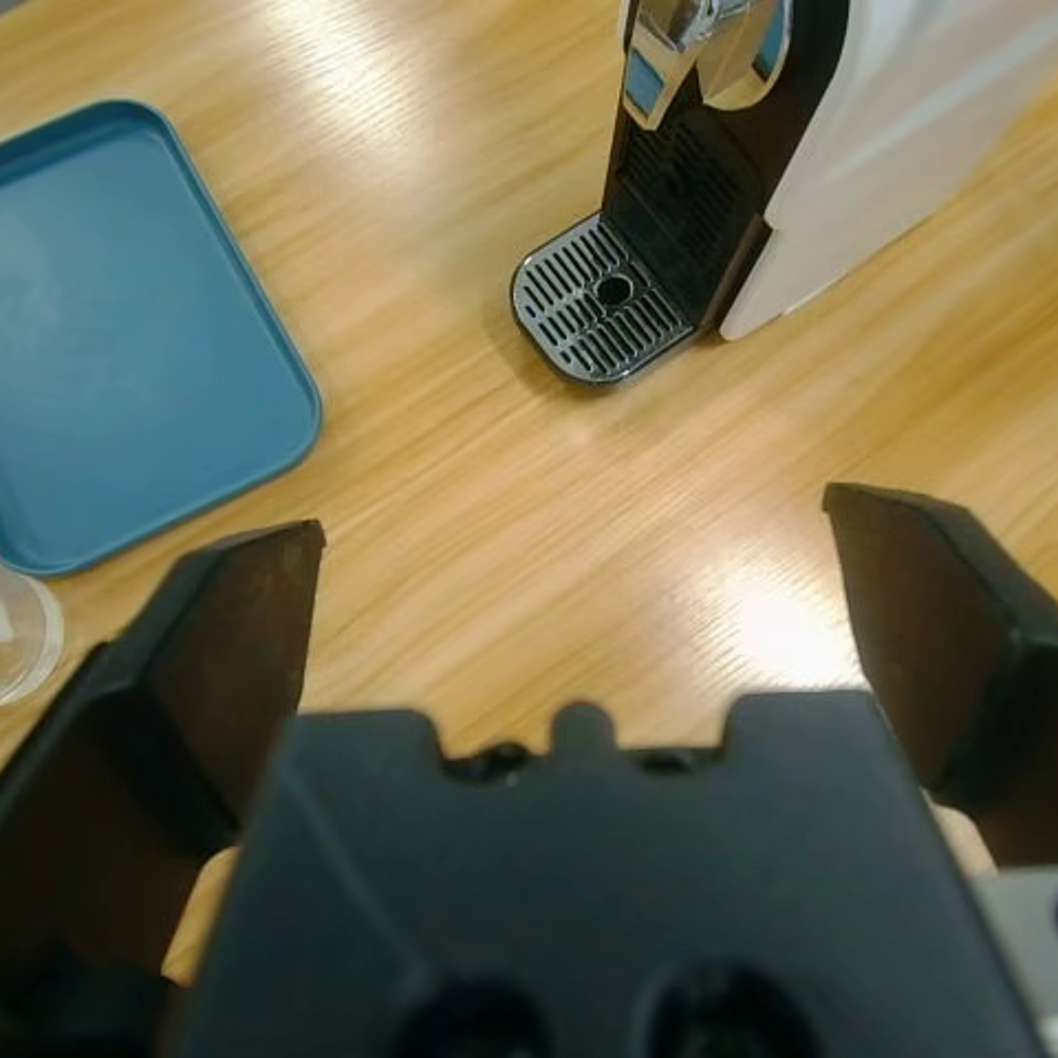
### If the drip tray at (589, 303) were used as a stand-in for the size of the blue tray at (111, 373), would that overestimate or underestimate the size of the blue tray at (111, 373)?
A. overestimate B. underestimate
B. underestimate

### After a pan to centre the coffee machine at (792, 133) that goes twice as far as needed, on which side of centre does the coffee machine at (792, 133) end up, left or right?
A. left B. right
A. left

